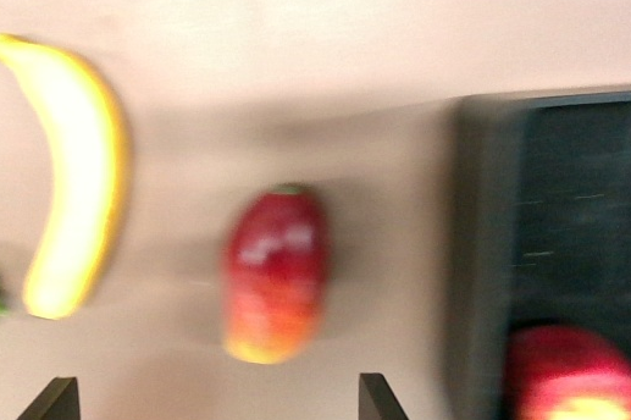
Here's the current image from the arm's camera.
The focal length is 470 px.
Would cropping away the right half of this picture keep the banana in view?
yes
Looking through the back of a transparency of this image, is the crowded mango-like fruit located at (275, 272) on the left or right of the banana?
left
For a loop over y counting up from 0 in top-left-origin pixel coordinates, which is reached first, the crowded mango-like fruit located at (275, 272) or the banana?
the banana
